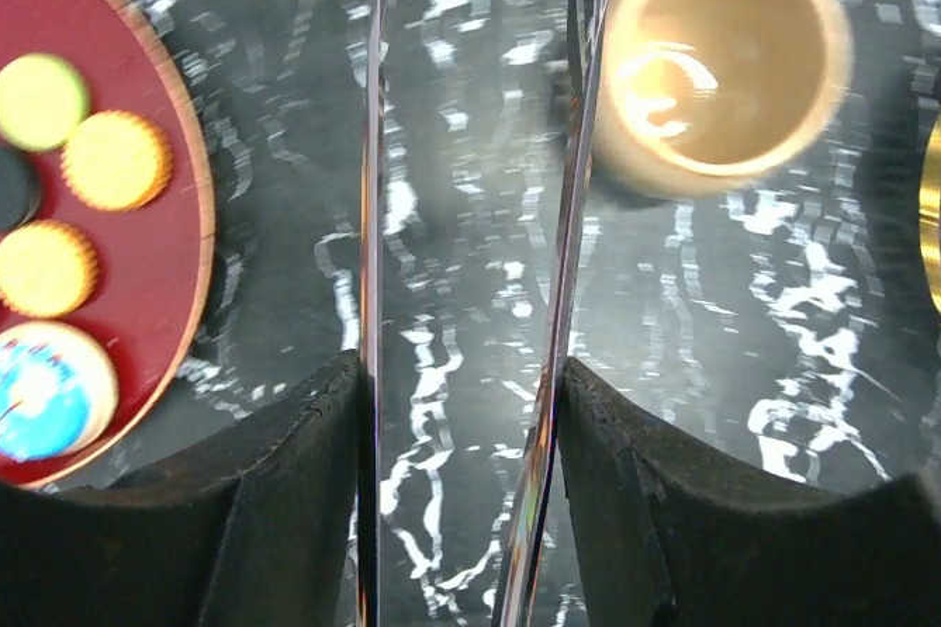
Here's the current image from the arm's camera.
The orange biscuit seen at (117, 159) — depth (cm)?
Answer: 29.7
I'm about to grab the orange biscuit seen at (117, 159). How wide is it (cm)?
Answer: 5.1
